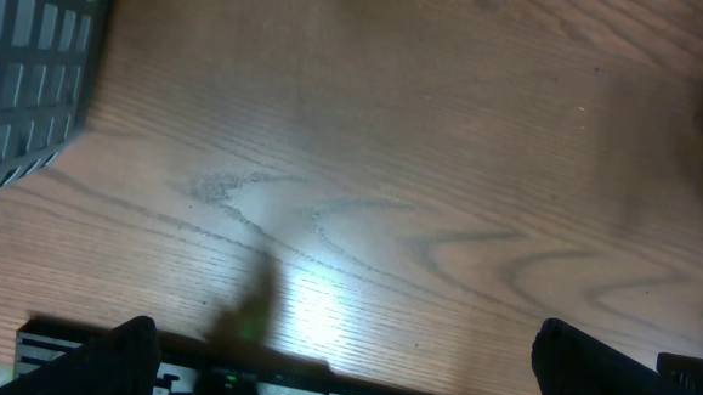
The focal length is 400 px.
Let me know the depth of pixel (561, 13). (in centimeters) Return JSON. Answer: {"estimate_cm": 34.3}
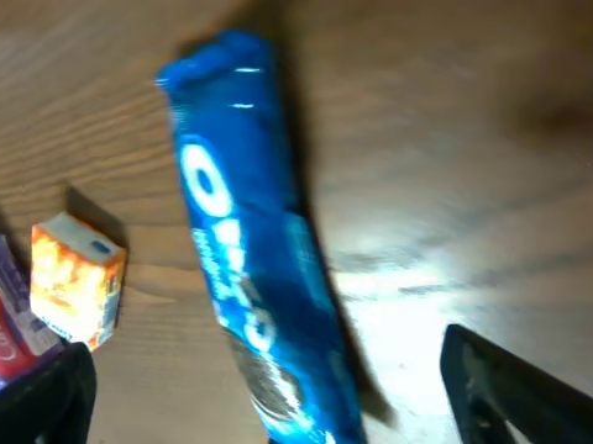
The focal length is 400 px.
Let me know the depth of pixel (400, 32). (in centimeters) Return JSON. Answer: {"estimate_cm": 13.3}
